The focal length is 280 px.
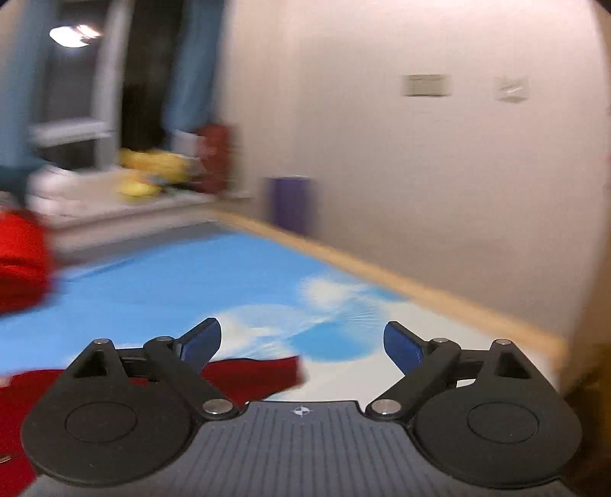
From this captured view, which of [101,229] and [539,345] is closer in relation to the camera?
[539,345]

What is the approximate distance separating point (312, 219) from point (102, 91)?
1.771 m

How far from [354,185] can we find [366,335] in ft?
2.581

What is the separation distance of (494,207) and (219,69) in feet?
6.288

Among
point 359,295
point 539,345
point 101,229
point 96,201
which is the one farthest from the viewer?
point 96,201

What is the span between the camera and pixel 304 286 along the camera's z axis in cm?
75.4

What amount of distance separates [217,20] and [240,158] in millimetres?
1272

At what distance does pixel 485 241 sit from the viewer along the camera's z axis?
85.8 cm

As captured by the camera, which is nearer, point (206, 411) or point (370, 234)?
point (206, 411)

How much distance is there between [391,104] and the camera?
975 mm

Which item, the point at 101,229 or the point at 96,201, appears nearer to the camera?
the point at 101,229

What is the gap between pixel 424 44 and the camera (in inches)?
31.43

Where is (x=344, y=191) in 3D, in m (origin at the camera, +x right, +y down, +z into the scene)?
(0.177, -0.284, 1.227)

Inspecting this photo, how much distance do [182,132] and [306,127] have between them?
35.25 inches

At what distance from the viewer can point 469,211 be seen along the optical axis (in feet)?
2.894

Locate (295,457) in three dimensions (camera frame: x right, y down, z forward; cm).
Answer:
(-0.2, 3.6, 4.2)

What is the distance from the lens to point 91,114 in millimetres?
1395

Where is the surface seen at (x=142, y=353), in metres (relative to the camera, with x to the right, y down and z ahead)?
(-0.053, 0.032, 0.079)

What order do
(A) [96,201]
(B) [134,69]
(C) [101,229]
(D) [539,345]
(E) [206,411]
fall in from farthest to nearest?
1. (B) [134,69]
2. (A) [96,201]
3. (C) [101,229]
4. (D) [539,345]
5. (E) [206,411]

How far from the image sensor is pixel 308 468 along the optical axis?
0.040 meters

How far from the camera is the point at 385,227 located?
113.4cm

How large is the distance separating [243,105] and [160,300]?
3.703 ft

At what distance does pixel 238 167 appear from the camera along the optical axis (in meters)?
1.405
